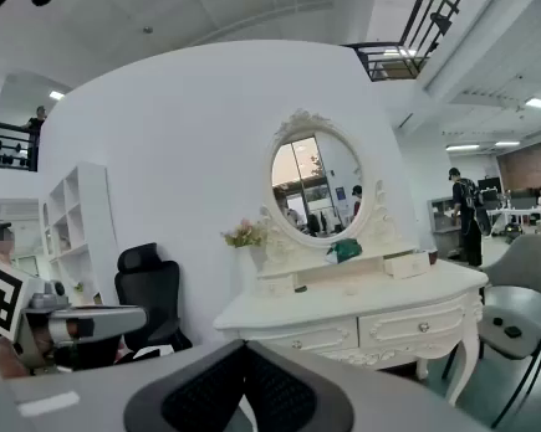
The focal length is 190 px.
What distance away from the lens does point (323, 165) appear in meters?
0.981

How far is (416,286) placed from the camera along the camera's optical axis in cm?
53.6

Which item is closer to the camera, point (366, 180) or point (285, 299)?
point (285, 299)

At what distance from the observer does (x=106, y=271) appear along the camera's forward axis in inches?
39.66

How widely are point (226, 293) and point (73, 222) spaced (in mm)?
1357

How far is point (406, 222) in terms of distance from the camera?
863mm

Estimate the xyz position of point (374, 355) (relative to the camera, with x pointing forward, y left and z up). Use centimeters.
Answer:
(48.3, -36.5, -44.2)

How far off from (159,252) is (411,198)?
4.946 ft

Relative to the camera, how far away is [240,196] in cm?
101.8

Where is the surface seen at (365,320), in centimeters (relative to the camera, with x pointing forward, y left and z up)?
(49.7, -30.1, -30.9)

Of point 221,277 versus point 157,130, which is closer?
point 221,277

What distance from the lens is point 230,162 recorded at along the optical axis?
103.9cm

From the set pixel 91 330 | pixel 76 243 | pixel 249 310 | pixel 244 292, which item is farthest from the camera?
pixel 76 243

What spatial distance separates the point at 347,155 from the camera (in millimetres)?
960

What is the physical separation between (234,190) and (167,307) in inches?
31.91

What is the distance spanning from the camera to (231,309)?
0.687m

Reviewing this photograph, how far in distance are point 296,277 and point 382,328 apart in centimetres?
43.3

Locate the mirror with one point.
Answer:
[316,183]
